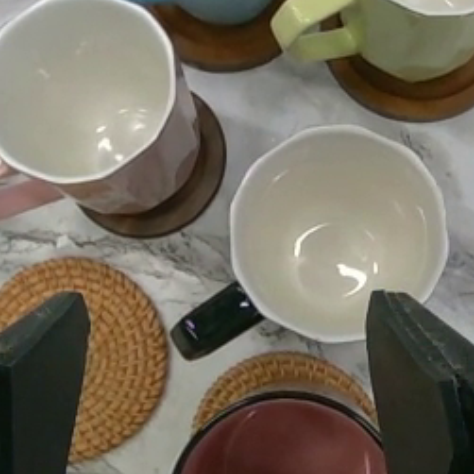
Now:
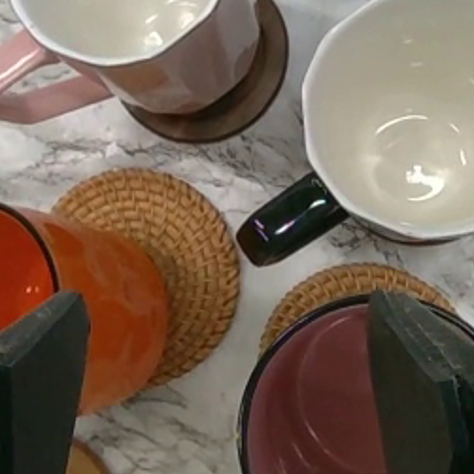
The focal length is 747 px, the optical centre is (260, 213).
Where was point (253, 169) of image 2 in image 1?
[192, 263]
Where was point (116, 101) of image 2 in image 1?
[68, 200]
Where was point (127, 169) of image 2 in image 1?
[69, 258]
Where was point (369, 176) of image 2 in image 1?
[293, 275]
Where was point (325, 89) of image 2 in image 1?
[251, 209]
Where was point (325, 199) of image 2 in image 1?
[249, 303]
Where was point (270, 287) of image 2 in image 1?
[201, 376]
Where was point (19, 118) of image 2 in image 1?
out of view
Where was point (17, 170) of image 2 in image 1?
out of view
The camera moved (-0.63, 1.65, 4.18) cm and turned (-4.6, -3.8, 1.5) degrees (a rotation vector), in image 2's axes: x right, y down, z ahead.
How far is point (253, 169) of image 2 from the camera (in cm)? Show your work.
In image 1: (192, 263)
Lens distortion: small
Corrected for the turn = (192, 263) rotated by (4.6, 3.8, -1.5) degrees = (242, 204)
Disparity in y = 204 - 169 = 35 px
Pixels from centre = 204 - 213 = -9 px
Depth = (focal length * move down - pixels from centre * move ahead) / disparity = (747 * 1.65 - (-9) * 4.18) / 35 = (1232.55 - (-37.62)) / 35 = 1270.17 / 35 = 36.3 cm
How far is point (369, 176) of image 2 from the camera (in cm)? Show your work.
In image 1: (293, 275)
Lens distortion: small
Corrected for the turn = (293, 275) rotated by (4.6, 3.8, -1.5) degrees = (344, 213)
Disparity in y = 213 - 176 = 37 px
Pixels from centre = 213 - 213 = 0 px
Depth = (focal length * move down - pixels from centre * move ahead) / disparity = (747 * 1.65 - 0 * 4.18) / 37 = (1232.55 - 0) / 37 = 1232.55 / 37 = 33.3 cm
